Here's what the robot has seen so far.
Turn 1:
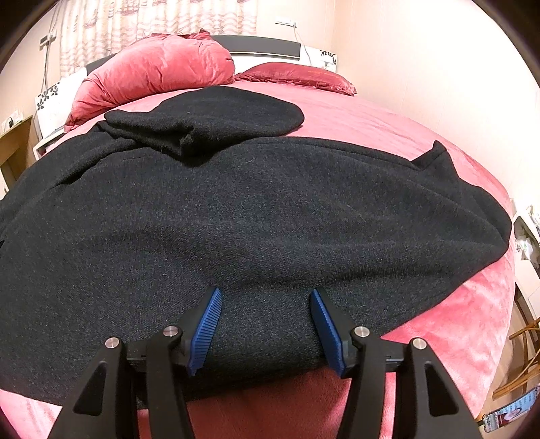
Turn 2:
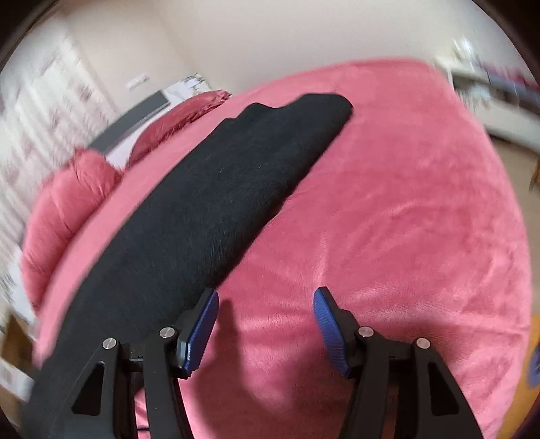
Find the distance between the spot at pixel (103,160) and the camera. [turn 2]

31.3 in

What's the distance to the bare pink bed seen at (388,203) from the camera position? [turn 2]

5.4 in

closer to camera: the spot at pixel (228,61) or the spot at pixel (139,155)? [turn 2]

the spot at pixel (139,155)

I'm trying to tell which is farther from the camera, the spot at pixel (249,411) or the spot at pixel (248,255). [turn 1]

the spot at pixel (248,255)

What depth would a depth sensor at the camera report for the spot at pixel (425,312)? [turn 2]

3.2 in

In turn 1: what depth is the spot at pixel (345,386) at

3.3 in

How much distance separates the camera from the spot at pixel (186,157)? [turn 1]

7.2 in

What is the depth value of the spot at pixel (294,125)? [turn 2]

9.2 in

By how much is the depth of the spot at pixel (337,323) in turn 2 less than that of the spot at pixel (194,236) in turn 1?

1.8 in

